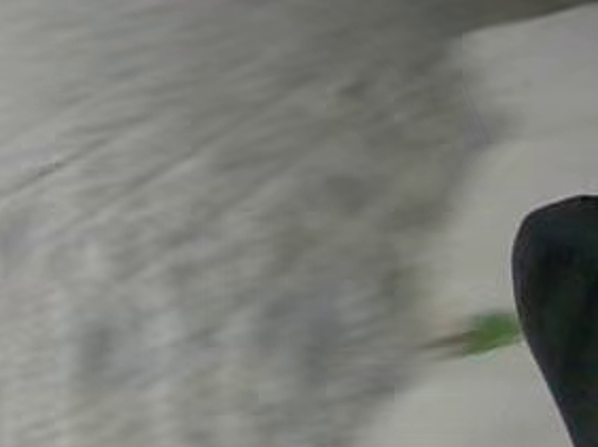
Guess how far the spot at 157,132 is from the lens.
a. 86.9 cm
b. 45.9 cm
a

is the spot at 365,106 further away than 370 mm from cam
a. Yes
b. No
a

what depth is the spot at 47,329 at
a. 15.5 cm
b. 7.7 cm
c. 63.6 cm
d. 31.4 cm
c

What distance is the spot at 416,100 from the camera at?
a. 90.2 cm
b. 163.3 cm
a

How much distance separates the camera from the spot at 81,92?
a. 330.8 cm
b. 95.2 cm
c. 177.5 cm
b

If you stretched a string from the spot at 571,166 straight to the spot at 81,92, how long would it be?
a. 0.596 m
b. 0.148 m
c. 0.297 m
a

